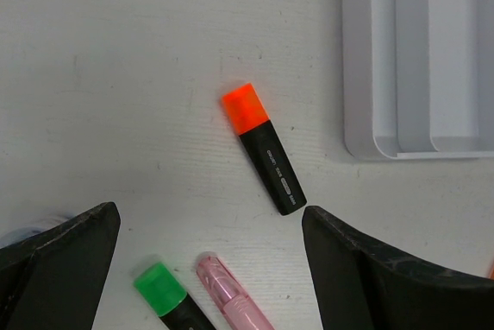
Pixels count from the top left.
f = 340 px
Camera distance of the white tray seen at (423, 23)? It's about 25.7 cm away.
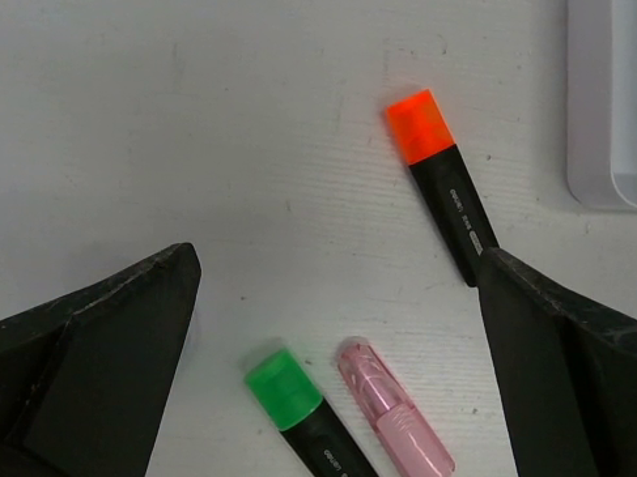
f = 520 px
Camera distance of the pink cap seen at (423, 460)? It's about 25.9 cm away.
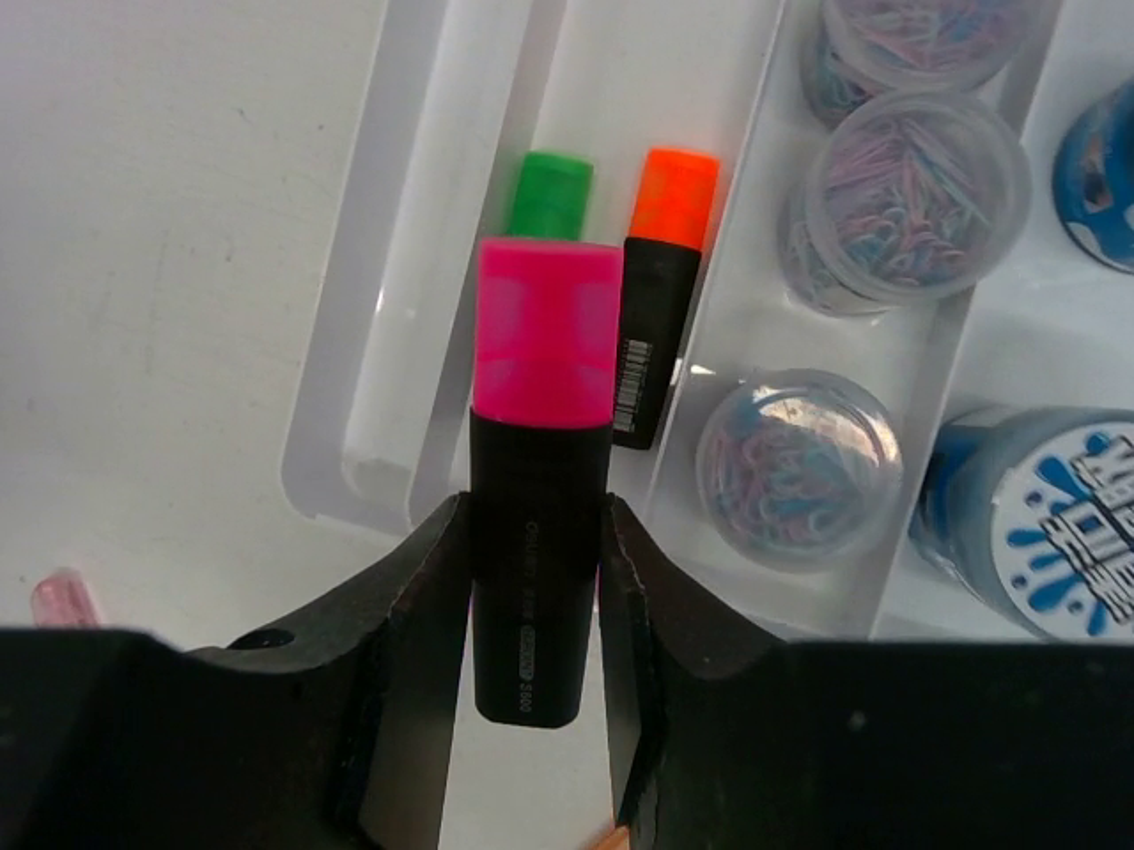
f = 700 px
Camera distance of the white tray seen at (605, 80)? It's about 25.7 cm away.
